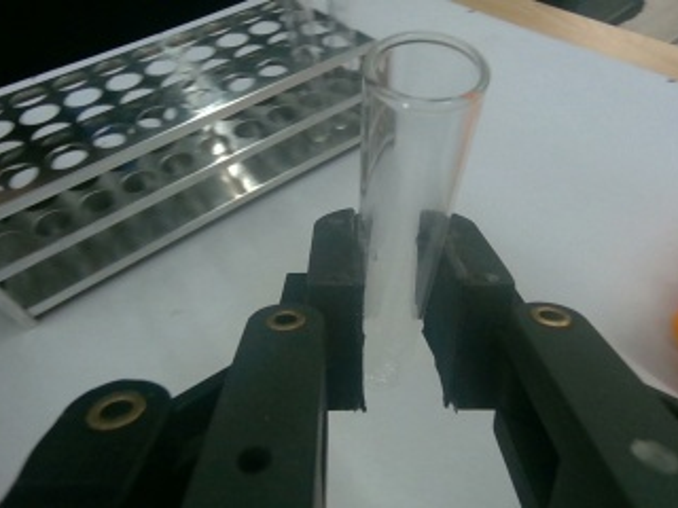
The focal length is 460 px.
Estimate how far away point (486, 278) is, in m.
0.079
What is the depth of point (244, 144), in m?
0.266
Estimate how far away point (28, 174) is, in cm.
21.2
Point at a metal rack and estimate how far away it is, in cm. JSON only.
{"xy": [73, 174], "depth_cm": 21.1}
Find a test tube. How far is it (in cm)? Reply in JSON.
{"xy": [424, 70], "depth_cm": 6.9}
